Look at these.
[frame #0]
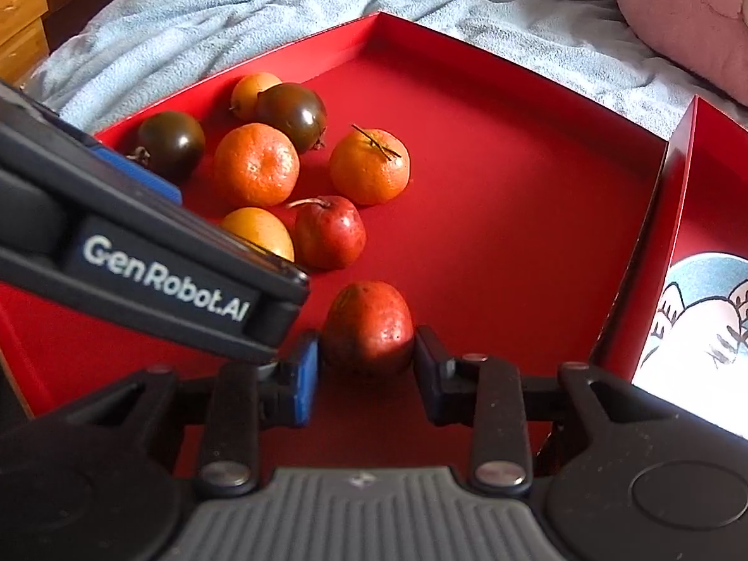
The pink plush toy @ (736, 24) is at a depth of 404 millimetres.
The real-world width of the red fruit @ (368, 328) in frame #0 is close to 27 millimetres.
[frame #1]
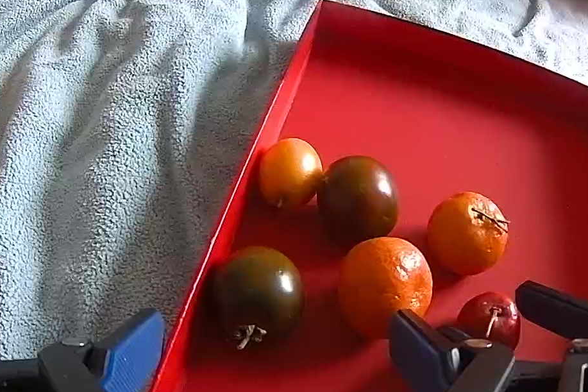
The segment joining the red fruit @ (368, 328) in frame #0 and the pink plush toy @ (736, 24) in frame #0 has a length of 599 millimetres.
